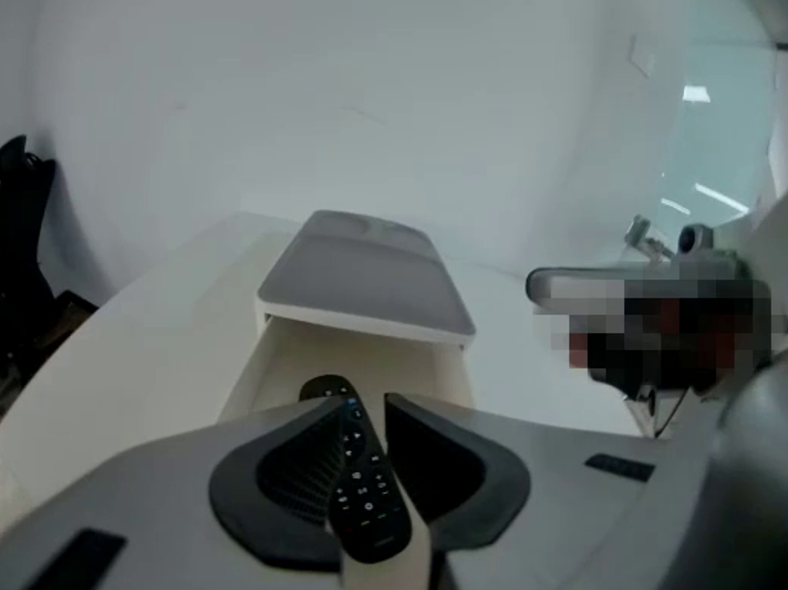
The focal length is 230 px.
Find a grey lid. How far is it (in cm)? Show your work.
Position in the image: (364, 280)
Opposite edges: (278, 259), (456, 289)
Size in the image = √((456 − 278)² + (289 − 259)²) = 181 px
Physical size ≈ 19.2 cm
Depth = focal length × physical size ÷ size in the image = 230 × 19.2 ÷ 181 = 24.4 cm
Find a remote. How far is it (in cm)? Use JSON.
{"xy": [367, 485], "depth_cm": 11.7}
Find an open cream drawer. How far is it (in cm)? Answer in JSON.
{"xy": [276, 375], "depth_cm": 21.1}
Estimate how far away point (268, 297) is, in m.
0.177
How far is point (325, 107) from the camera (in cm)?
38.2
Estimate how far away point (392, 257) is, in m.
0.275
